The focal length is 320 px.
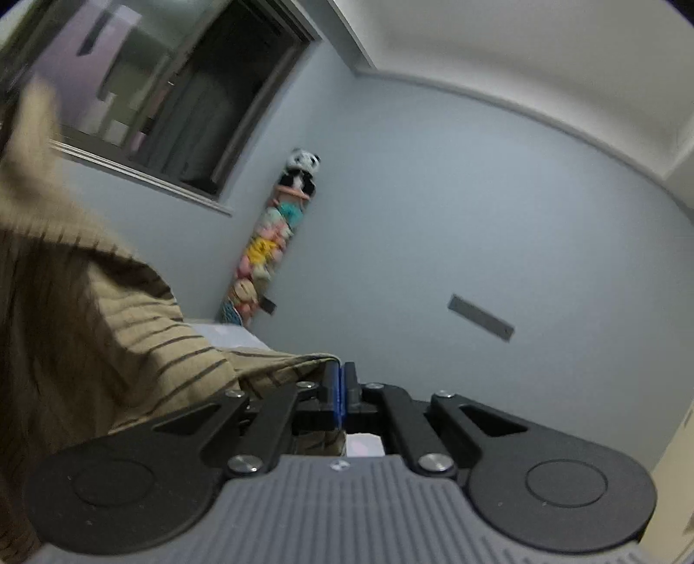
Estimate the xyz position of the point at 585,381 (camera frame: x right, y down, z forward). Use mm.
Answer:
(1284, 509, 1233)

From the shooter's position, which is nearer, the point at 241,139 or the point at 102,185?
the point at 102,185

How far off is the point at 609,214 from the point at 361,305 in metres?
1.599

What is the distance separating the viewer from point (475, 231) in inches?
66.20

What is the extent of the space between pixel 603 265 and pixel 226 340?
1889 mm

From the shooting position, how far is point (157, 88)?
4.144ft

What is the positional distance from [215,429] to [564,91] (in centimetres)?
190.4

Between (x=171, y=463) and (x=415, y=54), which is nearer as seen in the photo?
(x=171, y=463)

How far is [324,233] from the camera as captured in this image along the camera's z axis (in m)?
2.164

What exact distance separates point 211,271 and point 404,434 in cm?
227.8

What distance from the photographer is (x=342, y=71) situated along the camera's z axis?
2003mm

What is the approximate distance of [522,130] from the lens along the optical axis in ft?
4.891

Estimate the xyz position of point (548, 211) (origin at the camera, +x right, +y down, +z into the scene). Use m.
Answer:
(1.150, -0.402, 1.446)

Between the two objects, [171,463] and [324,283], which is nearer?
[171,463]

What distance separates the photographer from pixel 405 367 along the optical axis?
176.6cm

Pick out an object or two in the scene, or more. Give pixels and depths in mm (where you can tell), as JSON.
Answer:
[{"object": "dark window", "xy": [174, 100]}, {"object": "small grey plate", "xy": [480, 323], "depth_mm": 1608}, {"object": "striped shirt", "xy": [100, 330]}]

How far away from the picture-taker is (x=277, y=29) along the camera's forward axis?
158.4cm

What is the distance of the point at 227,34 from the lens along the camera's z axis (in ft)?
4.604
